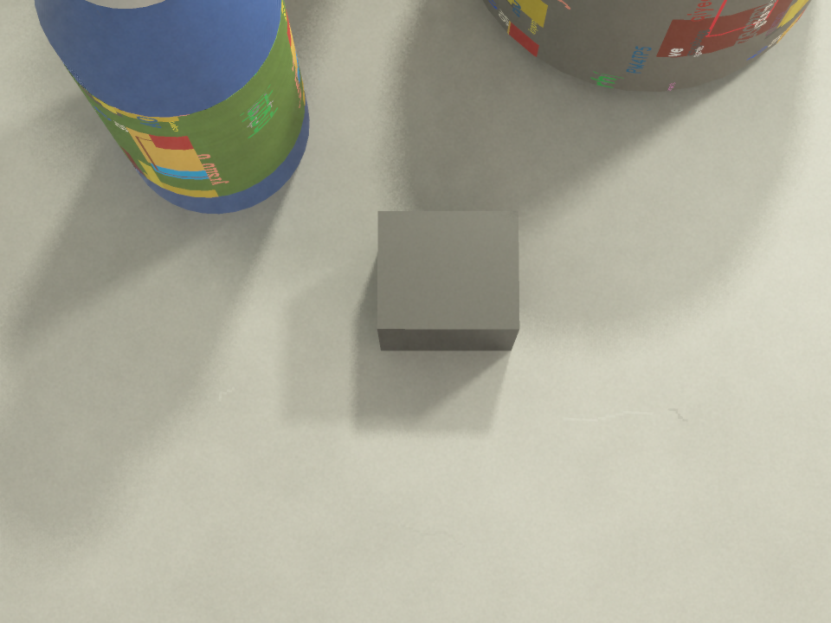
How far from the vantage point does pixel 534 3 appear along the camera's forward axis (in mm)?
318

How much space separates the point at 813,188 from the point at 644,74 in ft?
0.16

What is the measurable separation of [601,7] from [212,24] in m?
0.09

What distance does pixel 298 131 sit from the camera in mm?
329

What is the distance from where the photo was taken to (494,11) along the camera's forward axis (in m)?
0.34

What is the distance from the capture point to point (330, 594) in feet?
1.07

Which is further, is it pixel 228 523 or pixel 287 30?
pixel 228 523

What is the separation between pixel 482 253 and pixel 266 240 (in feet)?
0.19

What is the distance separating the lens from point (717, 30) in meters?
0.31

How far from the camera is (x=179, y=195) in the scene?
1.086ft

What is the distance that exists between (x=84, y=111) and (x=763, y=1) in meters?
0.16

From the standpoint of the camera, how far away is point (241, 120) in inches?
11.35

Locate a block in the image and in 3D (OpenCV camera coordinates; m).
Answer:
(447, 280), at (0.007, -0.006, 0.311)

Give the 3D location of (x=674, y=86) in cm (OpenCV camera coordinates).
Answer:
(5.9, -5.1, 34.0)

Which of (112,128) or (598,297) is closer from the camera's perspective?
(112,128)

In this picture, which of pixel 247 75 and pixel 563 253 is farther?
pixel 563 253

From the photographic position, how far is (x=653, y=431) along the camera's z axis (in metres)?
0.33

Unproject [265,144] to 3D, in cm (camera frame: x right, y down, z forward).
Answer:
(-3.1, -3.5, 31.0)
